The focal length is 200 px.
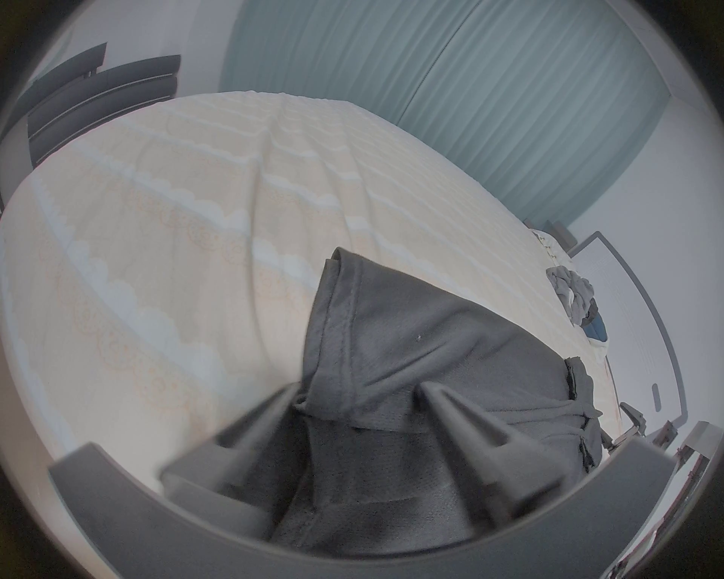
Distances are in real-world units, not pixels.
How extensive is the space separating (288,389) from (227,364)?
29 millimetres

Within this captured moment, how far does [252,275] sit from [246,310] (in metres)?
0.021

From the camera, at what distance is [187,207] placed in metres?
0.097

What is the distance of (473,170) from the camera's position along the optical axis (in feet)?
3.938

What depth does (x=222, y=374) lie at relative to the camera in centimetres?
6.6

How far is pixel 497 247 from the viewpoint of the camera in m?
0.342

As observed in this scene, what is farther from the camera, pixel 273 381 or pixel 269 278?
pixel 269 278

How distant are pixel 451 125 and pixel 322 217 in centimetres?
153.1

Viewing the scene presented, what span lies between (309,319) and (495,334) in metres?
0.175

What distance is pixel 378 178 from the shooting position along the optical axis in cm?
24.8

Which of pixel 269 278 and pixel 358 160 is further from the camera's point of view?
pixel 358 160

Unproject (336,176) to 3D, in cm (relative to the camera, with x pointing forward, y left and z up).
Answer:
(19.4, 2.7, 12.3)

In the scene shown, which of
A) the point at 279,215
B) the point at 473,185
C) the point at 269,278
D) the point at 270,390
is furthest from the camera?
the point at 473,185

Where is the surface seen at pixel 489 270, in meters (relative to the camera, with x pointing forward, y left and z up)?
(0.251, -0.184, 0.029)

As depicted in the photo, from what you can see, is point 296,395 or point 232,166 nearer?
point 296,395

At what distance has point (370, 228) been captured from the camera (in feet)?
0.548

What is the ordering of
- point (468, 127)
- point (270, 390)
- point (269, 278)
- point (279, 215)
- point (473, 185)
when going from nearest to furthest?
1. point (270, 390)
2. point (269, 278)
3. point (279, 215)
4. point (473, 185)
5. point (468, 127)

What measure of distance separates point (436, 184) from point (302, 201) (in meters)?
0.350

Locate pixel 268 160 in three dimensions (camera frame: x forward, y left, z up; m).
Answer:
(0.158, 0.090, 0.125)

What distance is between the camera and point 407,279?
15.1 centimetres

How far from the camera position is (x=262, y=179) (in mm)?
139

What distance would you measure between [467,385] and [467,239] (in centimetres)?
22.4

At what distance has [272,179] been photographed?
0.475ft
